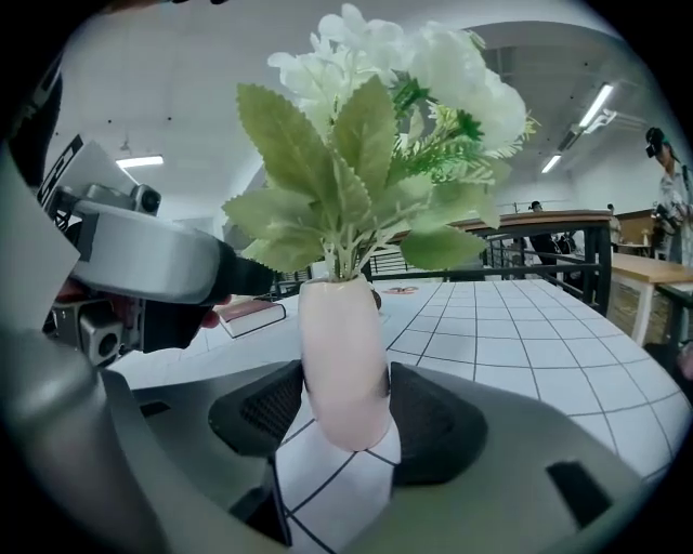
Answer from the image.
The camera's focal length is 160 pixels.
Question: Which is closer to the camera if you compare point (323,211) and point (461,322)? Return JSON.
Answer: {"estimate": "point (323,211)"}

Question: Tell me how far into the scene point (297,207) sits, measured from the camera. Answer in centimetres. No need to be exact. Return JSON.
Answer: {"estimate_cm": 7}

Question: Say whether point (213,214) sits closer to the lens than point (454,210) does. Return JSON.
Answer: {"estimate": false}

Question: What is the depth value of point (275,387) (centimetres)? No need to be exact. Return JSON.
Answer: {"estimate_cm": 7}

